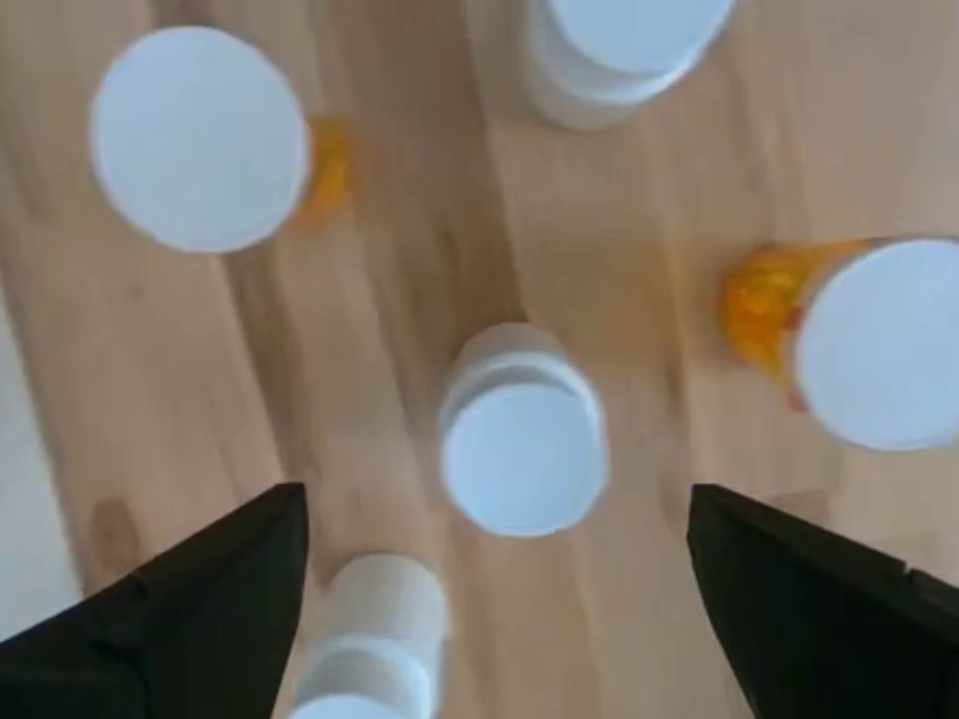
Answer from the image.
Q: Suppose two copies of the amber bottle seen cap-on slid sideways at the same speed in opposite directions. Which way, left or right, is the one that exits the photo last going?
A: right
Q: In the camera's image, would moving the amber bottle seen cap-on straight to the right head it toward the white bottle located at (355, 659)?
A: yes
